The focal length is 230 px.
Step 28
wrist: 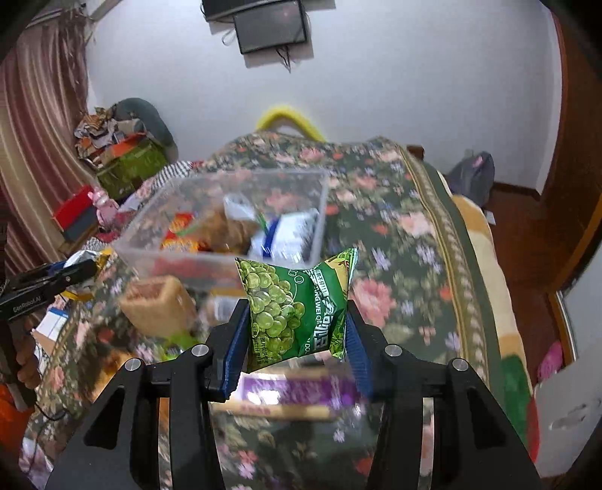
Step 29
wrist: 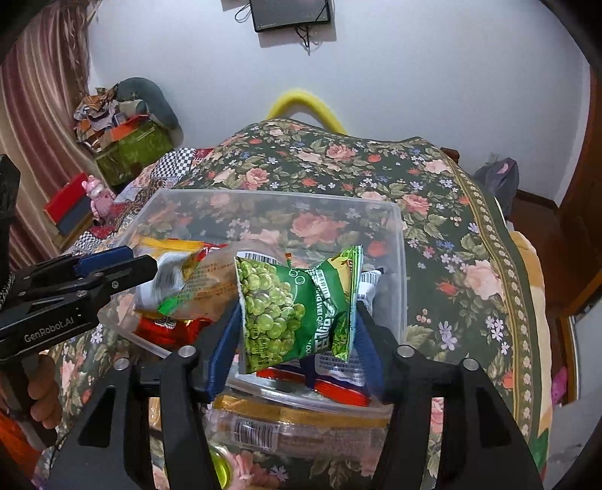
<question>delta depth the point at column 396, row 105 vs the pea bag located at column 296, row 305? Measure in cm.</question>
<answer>91 cm</answer>
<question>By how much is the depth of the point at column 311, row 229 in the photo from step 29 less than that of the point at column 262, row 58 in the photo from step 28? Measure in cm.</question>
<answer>80 cm</answer>
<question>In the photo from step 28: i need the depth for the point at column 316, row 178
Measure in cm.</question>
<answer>29 cm</answer>
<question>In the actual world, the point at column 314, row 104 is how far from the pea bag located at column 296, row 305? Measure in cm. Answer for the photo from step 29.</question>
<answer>134 cm</answer>
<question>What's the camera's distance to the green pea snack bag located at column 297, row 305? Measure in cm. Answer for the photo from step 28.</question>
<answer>11 cm</answer>
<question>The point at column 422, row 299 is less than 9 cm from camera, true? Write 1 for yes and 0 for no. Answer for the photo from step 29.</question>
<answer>0</answer>
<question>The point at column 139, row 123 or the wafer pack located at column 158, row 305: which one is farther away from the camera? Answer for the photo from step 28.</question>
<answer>The point at column 139, row 123</answer>
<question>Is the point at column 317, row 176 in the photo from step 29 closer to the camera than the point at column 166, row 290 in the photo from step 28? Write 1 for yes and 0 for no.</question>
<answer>0</answer>
